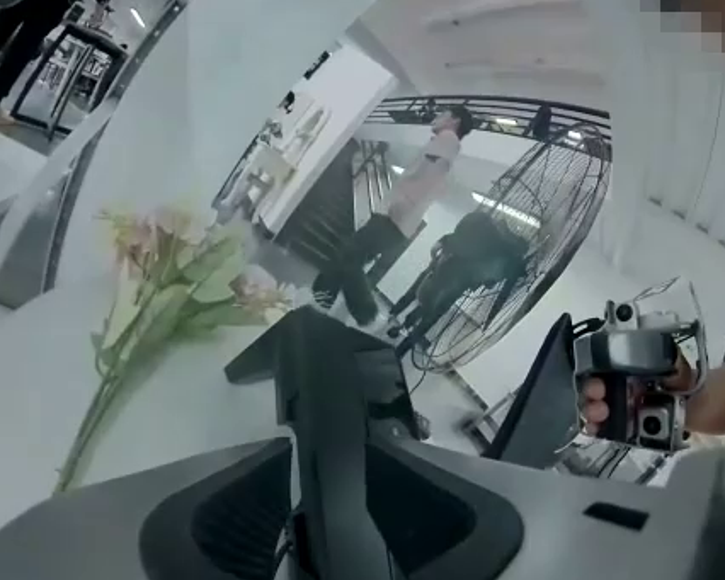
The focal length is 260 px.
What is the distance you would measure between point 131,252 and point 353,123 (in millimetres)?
2589

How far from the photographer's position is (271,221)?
2372 millimetres

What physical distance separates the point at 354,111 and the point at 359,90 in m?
0.324

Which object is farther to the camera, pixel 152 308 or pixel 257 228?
pixel 257 228

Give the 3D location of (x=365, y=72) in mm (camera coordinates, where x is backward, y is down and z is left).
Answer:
(-2390, -2372, -102)

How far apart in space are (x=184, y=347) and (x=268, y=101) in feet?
1.327

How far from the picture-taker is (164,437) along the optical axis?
10.7 cm

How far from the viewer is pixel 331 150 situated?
2.296 metres

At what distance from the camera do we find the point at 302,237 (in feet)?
9.322

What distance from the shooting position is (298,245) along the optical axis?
276.5cm

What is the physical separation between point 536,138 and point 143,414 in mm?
3983

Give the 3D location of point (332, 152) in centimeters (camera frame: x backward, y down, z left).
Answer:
(-231.5, -132.4, 25.5)

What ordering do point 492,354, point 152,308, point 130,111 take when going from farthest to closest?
point 492,354 > point 130,111 > point 152,308

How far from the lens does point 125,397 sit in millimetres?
106

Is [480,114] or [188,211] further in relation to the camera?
[480,114]

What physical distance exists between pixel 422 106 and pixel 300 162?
9.514ft

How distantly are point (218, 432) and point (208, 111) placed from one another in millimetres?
438

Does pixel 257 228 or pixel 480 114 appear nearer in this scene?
pixel 257 228

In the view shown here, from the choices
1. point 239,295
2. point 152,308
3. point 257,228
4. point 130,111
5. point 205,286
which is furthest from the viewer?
point 257,228

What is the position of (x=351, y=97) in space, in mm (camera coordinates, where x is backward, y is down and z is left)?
(-2349, -1982, 58)

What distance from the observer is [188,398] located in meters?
0.139

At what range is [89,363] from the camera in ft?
0.313

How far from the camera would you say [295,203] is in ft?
7.767
